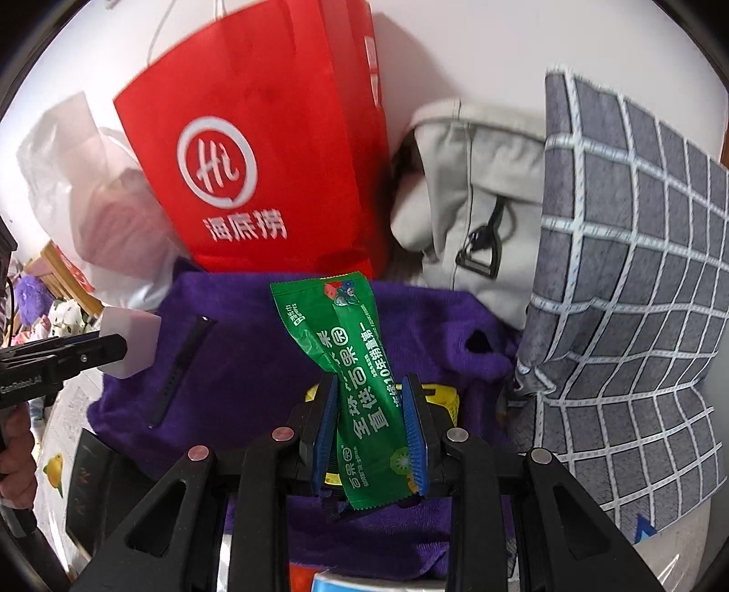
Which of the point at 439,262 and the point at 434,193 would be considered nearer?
the point at 434,193

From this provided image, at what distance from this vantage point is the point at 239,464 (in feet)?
0.219

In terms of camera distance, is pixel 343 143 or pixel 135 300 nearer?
pixel 343 143

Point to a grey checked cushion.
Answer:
(629, 273)

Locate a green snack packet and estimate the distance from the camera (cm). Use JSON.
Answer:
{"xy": [337, 328], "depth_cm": 13.6}

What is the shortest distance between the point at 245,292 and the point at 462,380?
217 mm

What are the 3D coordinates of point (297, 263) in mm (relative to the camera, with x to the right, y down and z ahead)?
(-67, -42, 249)

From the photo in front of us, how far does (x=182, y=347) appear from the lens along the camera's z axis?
25.0 cm

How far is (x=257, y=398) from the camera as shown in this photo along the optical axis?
209 mm

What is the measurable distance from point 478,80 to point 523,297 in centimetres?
20.4

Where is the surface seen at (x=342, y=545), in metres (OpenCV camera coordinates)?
(-0.017, 0.142, 0.124)

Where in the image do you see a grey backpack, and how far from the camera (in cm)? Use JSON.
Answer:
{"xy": [474, 205], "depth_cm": 18.0}

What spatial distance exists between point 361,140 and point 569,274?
162 millimetres

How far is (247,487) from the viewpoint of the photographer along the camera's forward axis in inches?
2.10

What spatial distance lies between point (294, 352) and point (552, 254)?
0.675ft

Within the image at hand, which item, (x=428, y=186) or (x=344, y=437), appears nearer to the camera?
(x=344, y=437)

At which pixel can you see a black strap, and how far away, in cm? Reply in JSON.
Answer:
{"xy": [182, 364], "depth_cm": 23.7}

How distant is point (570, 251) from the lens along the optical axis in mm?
110

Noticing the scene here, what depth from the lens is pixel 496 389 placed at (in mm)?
165

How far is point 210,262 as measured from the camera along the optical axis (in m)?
0.283

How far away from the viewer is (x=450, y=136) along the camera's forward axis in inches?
5.92
